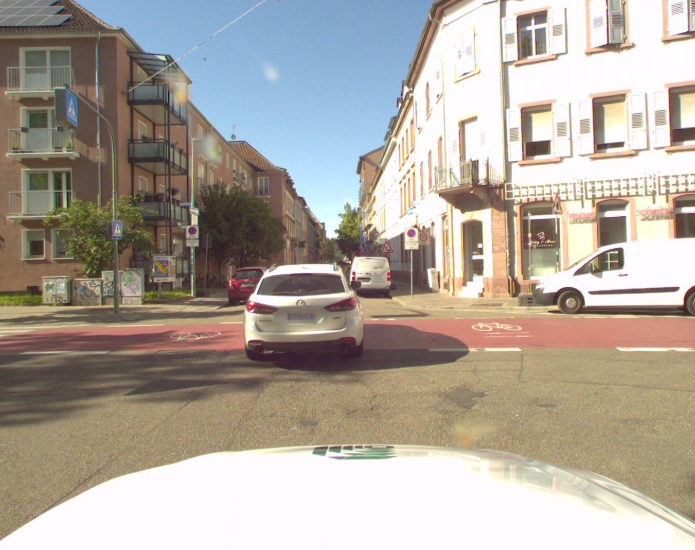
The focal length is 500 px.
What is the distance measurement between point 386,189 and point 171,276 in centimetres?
3242

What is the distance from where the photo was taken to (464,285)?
804 inches

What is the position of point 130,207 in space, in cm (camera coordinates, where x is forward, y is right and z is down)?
(2013, -881, -270)

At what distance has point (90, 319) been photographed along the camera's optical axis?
50.9 feet

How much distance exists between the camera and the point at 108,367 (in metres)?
7.27

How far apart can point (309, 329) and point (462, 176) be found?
15130mm

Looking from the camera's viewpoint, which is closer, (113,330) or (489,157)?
(113,330)

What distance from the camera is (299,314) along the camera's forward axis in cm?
680

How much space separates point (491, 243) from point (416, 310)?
5.19 metres

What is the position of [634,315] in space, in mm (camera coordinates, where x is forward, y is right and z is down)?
(12702, 7250, 991)

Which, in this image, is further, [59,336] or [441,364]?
[59,336]

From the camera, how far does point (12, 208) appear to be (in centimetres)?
2268

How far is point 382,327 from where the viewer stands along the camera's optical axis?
35.8 feet

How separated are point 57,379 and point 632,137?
18.3 m

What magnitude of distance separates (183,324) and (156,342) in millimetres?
3099

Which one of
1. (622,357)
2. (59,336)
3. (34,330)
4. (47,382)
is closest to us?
(47,382)

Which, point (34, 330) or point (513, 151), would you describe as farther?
point (513, 151)

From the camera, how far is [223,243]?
33606 mm

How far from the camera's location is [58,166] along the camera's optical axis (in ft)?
74.7

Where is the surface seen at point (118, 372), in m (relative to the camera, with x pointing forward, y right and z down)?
(6.96, -3.19, 1.33)

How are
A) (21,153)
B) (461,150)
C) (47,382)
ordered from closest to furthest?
1. (47,382)
2. (461,150)
3. (21,153)

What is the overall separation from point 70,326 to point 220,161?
105 ft

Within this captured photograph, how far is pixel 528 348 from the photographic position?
8.18 m
